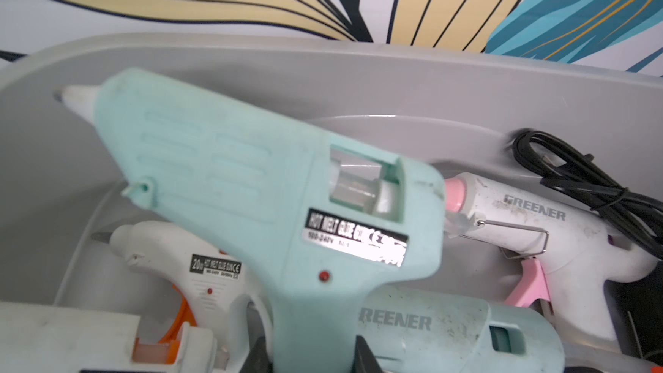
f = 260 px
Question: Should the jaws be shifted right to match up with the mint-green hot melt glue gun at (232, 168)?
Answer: No.

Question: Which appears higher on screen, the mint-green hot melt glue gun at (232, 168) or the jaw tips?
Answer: The mint-green hot melt glue gun at (232, 168).

